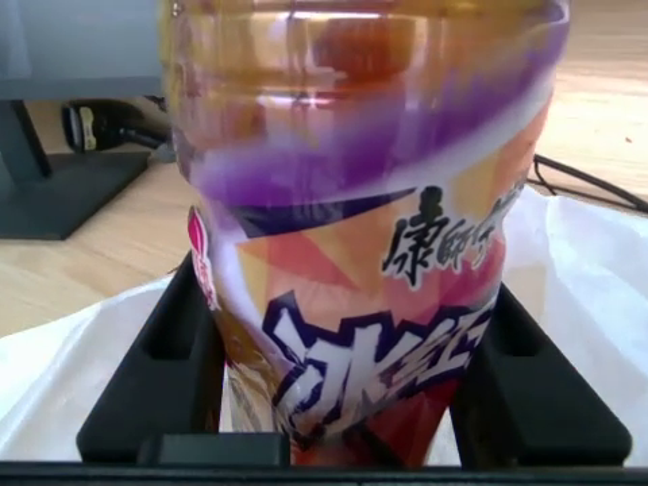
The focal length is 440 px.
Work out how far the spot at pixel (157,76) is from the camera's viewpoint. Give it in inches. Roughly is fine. About 14 inches.
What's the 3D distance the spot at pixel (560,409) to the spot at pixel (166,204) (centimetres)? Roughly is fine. It comes to 41 centimetres.
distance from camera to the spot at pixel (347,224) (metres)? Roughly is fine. I'd estimate 0.06 metres.
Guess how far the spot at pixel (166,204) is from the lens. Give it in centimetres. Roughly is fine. Around 43 centimetres.
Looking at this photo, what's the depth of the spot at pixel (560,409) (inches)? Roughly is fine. Its depth is about 3 inches.
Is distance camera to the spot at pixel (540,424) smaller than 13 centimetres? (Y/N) Y.
